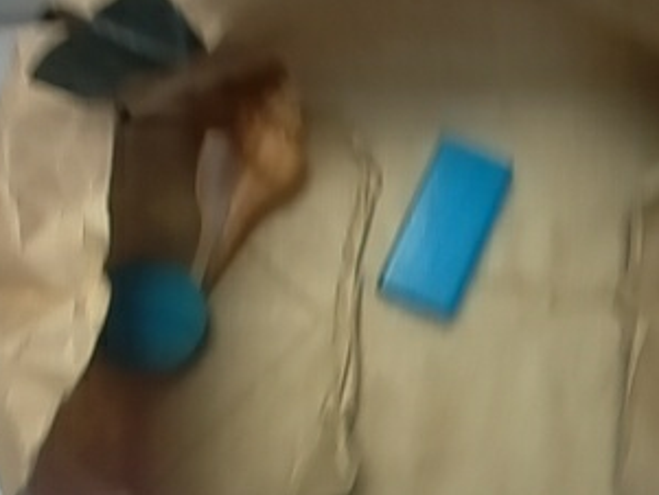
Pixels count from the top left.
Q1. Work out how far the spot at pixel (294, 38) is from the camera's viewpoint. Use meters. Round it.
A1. 0.27 meters.

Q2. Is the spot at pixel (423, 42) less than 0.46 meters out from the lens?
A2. Yep.

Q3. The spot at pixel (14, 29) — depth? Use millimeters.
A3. 306 millimeters.

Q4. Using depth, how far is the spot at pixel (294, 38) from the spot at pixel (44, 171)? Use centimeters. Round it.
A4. 12 centimeters.

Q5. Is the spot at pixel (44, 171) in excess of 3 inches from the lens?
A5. Yep.

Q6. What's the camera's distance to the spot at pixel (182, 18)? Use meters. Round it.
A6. 0.18 meters.

